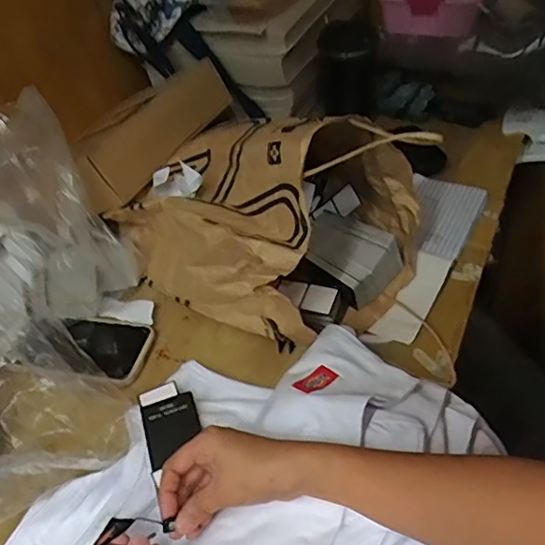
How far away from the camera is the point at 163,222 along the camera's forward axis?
62.3 cm

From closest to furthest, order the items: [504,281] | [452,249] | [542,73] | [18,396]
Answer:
[18,396], [452,249], [542,73], [504,281]

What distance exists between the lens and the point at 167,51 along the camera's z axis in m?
0.831

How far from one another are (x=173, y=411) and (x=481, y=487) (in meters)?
0.272

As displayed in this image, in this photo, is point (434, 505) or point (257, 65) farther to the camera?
point (257, 65)

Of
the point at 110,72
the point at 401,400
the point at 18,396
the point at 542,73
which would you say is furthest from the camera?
the point at 110,72

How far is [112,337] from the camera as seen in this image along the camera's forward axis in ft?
2.162

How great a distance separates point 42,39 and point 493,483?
0.764 metres

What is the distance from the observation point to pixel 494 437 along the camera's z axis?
0.492 meters

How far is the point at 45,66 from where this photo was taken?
765mm

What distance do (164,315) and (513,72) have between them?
0.591 m

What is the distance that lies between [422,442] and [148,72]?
0.752m

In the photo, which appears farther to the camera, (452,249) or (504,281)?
(504,281)

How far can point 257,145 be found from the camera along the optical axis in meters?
0.536

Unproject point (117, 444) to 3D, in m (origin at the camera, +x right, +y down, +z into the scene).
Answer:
(-0.137, 0.152, 0.485)

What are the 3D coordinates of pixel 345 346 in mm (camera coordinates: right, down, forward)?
(66, 68, 499)

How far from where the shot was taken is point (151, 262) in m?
0.668

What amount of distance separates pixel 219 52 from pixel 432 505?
0.692 m

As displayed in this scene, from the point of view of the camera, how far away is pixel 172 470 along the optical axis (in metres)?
0.408

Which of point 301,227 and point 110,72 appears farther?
point 110,72

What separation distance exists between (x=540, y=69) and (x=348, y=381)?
0.563 metres

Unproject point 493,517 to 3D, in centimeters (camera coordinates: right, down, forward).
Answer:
(13.7, 15.1, 33.7)

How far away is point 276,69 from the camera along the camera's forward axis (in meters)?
0.805
